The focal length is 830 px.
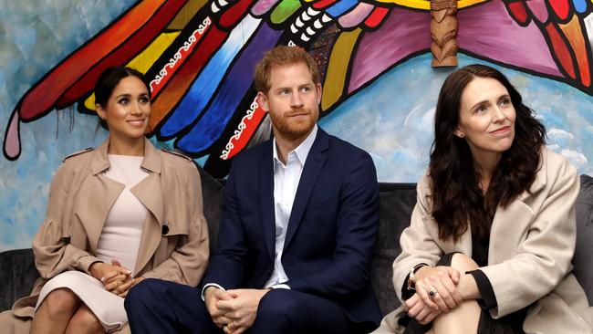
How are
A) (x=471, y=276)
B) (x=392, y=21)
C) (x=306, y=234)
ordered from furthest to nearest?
(x=392, y=21) → (x=306, y=234) → (x=471, y=276)

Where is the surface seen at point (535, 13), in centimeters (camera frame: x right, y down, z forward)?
(99, -63, 340)

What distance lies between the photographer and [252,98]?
12.8 ft

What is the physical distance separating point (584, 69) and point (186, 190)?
66.8 inches

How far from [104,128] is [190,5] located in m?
0.74

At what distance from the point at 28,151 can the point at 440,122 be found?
2.22 metres

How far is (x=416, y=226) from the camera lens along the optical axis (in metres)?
2.83

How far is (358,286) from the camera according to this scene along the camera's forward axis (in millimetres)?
2885

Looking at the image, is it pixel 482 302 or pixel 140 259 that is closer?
pixel 482 302

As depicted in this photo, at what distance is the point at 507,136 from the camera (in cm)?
264

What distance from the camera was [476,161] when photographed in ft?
9.21

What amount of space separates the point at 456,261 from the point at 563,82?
1.20 m

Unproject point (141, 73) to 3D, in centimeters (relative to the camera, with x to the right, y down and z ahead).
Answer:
(-71, -43, 380)

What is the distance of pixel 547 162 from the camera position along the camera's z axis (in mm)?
2621

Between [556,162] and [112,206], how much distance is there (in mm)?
1723

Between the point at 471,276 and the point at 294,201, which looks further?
the point at 294,201

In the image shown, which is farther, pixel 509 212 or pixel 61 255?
pixel 61 255

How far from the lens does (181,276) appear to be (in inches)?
130

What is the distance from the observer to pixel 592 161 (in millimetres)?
3326

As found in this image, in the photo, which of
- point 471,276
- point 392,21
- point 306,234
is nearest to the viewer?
point 471,276

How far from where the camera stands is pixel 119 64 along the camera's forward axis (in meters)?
4.08

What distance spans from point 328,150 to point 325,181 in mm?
133

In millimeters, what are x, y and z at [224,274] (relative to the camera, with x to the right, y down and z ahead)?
(-265, 396, 3049)
